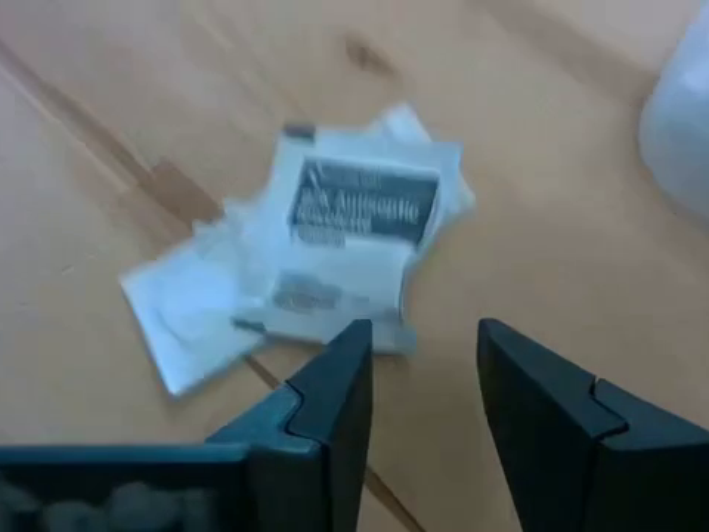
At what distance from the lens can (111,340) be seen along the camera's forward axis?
0.127 metres

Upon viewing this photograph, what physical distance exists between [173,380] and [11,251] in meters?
0.061

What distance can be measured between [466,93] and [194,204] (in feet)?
0.267

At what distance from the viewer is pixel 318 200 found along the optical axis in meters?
0.127

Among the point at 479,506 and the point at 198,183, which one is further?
the point at 198,183

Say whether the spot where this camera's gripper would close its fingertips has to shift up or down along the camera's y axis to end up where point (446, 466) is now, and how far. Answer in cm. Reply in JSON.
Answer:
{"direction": "down", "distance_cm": 2.8}

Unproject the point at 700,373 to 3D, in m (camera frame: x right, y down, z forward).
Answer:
(0.081, 0.025, 0.106)

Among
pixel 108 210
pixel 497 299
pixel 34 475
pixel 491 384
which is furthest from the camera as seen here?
pixel 108 210

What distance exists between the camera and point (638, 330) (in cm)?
11.1

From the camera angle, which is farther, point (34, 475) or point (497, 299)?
point (497, 299)

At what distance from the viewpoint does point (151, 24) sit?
0.153m

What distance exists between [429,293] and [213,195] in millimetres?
64

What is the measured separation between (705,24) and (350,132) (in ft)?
0.341

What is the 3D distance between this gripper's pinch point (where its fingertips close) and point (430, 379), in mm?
11

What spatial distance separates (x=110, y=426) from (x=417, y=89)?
0.119 m

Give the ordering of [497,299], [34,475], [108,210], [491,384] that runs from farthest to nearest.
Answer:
1. [108,210]
2. [497,299]
3. [491,384]
4. [34,475]

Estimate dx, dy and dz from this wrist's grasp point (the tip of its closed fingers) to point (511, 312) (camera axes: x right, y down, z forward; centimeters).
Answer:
(2.0, -0.6, 0.8)

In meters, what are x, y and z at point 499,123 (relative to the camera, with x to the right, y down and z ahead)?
(0.040, -0.039, 0.130)

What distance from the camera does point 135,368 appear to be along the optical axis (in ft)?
0.408

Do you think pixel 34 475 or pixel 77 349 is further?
pixel 77 349

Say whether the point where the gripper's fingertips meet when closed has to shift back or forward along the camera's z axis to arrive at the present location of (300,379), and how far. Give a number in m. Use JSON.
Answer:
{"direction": "back", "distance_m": 0.032}

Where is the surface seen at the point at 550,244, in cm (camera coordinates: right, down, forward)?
(5.0, -0.5, 11.9)

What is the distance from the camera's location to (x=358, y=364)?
82 mm

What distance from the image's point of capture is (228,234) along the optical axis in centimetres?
13.0

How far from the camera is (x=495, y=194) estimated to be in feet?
0.408

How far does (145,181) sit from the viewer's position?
0.138 meters
